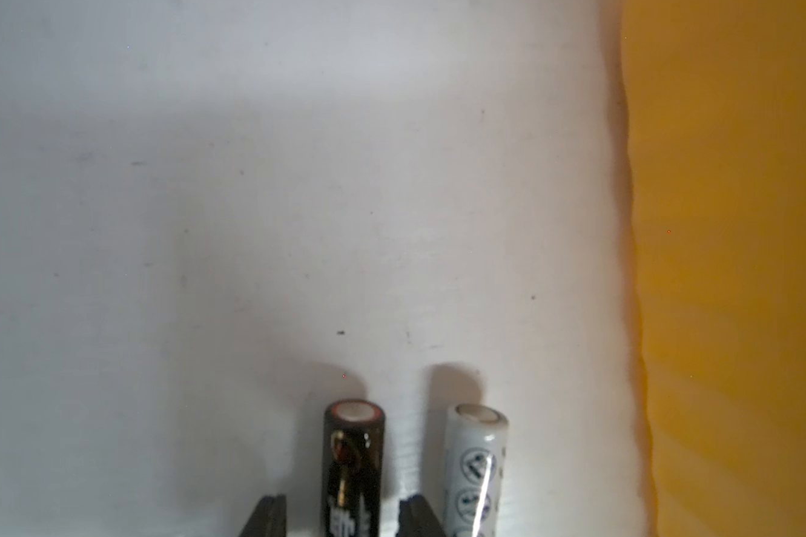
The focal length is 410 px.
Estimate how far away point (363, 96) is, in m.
0.088
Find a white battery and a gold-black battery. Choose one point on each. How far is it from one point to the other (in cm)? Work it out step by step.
White battery: pixel (478, 426), depth ~ 9.1 cm
Gold-black battery: pixel (352, 421), depth ~ 8.8 cm
Difference across the image ~ 2.8 cm
Depth difference = 9.1 - 8.8 = 0.3 cm
Total distance = sqrt(difference across the image**2 + depth difference**2) = sqrt(2.8**2 + 0.3**2) = 2.8 cm
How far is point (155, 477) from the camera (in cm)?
9.6
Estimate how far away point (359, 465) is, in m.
0.087
